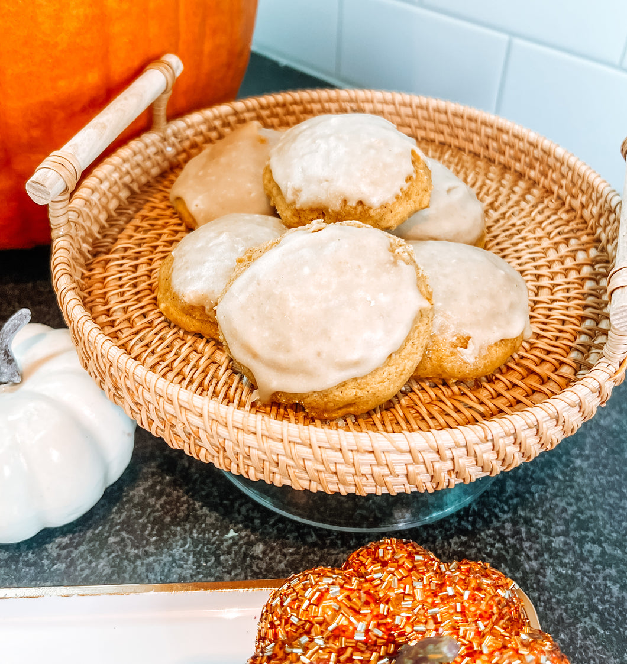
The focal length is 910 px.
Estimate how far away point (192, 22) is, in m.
0.481
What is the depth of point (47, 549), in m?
0.401
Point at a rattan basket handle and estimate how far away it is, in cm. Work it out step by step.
Position in the image: (106, 130)
Opposite edges: (31, 197), (180, 62)
Span in the image = √((180 - 31)² + (197 - 62)²) = 201 px
Actual span ≈ 9.2 cm
Distance from the camera = focal length × actual span / span in the image = 910 × 9.2 / 201 = 41.7 cm
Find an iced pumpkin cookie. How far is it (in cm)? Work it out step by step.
Position in the image: (327, 317)
Opposite edges: (220, 331), (429, 305)
Span in the image = √((429 - 220)² + (331 - 305)²) = 211 px
Actual span ≈ 8.5 cm
Distance from the camera = focal length × actual span / span in the image = 910 × 8.5 / 211 = 36.7 cm
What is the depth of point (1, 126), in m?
0.448
